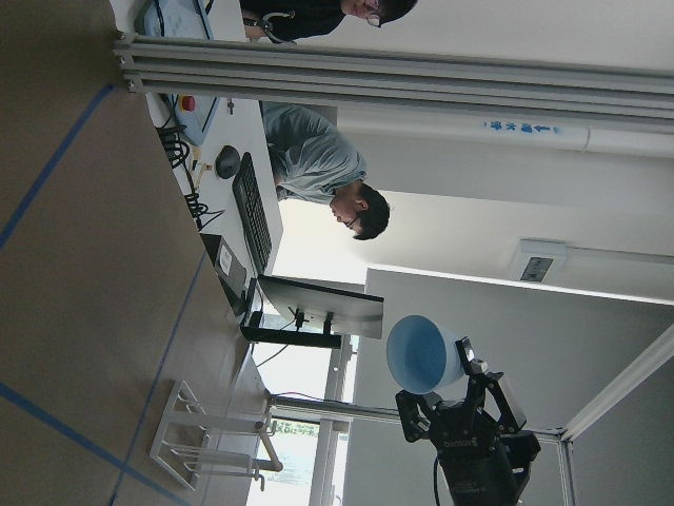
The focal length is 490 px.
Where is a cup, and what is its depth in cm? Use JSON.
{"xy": [421, 353], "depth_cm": 59.6}
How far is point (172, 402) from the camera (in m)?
0.852
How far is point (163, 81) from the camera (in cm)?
61.0
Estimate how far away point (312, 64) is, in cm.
55.9
